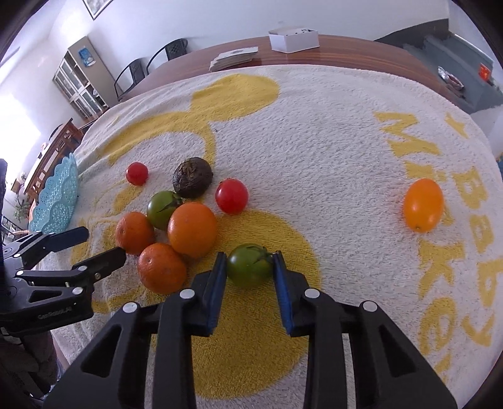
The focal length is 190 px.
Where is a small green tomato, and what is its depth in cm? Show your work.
Position in the image: (249, 266)
Opposite edges: (249, 243), (249, 288)
Apparent size = 288 - 243 = 45 px
Actual size ≈ 2.7 cm
Depth = focal length · actual size / apparent size = 190 · 2.7 / 45 = 11.4 cm
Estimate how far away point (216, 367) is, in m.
0.10
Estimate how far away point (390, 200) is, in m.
0.13
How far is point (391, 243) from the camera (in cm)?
11.2
